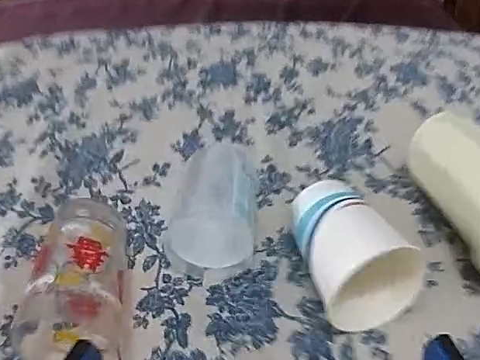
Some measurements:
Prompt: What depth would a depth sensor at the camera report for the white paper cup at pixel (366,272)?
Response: 28 cm

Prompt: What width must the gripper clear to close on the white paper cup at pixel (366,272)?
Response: 6 cm

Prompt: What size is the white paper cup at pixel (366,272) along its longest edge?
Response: 10 cm

